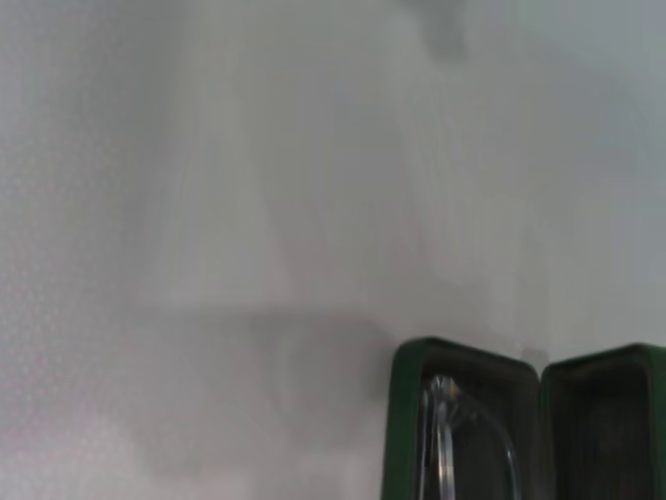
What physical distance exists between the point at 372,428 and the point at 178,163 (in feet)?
0.369

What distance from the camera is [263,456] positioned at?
0.647 ft

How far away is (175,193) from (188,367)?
55 mm

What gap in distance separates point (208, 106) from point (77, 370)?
9.6 centimetres

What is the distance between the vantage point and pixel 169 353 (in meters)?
0.188

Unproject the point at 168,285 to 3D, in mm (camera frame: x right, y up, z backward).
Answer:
(-52, -10, -193)

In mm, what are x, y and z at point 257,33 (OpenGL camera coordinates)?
(-31, 81, -235)

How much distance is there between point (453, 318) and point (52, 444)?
15.4cm

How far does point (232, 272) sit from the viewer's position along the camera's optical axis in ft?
0.675

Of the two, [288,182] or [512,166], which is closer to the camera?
[288,182]

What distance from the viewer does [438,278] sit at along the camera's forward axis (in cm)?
25.8

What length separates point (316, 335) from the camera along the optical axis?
0.717 ft

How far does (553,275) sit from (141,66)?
205mm

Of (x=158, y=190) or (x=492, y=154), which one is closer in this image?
(x=158, y=190)

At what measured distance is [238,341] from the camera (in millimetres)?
201

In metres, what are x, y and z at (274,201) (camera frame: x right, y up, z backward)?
(-0.023, 0.018, -0.221)

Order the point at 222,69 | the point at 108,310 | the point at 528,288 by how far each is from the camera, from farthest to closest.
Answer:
the point at 528,288 > the point at 222,69 > the point at 108,310

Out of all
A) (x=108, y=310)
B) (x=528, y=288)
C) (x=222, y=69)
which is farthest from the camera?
(x=528, y=288)

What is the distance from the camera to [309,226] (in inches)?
8.95

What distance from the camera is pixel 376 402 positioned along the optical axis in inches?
8.91

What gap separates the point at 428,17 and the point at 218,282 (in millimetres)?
175

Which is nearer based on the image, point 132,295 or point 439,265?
point 132,295

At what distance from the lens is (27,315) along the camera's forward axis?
0.169m
